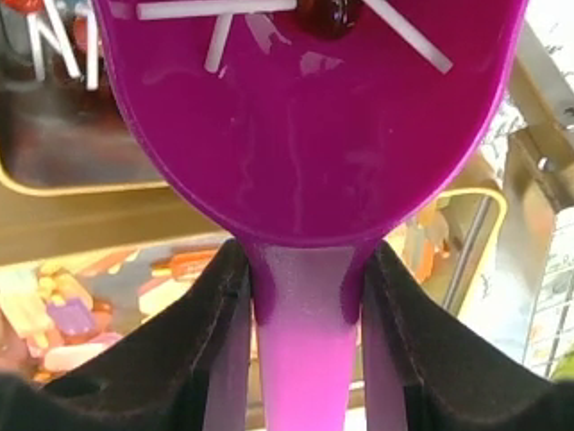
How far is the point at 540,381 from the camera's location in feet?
0.250

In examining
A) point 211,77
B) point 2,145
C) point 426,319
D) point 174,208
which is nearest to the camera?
point 426,319

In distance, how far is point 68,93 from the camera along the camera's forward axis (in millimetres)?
200

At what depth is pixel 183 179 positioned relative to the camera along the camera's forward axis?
4.47 inches

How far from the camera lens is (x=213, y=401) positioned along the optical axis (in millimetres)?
83

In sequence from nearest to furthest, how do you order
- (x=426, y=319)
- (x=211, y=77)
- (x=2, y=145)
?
(x=426, y=319)
(x=211, y=77)
(x=2, y=145)

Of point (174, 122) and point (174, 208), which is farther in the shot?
point (174, 208)

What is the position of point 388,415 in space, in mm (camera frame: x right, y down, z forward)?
(13, 25, 89)

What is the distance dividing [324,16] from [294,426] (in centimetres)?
10.5

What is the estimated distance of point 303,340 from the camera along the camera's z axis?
144 millimetres

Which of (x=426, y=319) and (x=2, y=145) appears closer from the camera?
(x=426, y=319)

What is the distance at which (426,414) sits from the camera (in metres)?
0.063

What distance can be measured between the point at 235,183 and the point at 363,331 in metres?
0.036

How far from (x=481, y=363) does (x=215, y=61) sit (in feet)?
0.223

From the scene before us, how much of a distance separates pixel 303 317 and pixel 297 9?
0.058m

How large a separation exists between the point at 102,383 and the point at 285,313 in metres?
0.061

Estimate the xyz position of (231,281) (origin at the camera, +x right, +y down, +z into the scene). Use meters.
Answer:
(-0.009, 0.011, 0.116)

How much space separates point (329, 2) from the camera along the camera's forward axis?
0.126 metres

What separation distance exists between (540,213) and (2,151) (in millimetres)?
141

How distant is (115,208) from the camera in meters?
0.196

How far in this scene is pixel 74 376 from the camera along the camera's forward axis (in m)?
0.081

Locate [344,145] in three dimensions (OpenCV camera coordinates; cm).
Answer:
(1.0, -1.2, 12.3)

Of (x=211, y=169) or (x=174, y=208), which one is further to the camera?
(x=174, y=208)
